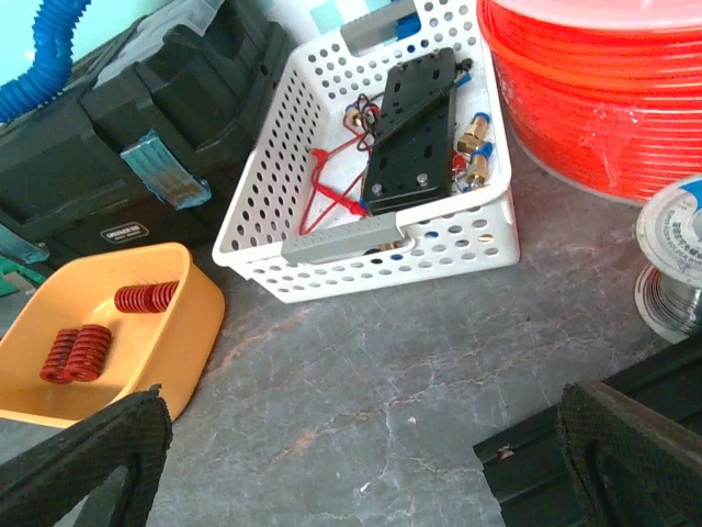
Q1. Next, the distance between the spot at (287, 221) and the spot at (517, 98). Measure in millimeters. Format: JSON
A1. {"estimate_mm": 210}

Q2. What distance separates the spot at (225, 146) from the spot at (131, 303), in millimeters? Format: JSON
A2. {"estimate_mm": 196}

Q3. the spot at (287, 221) vs the spot at (369, 390), which is further away
Format: JSON
A3. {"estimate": "spot at (287, 221)"}

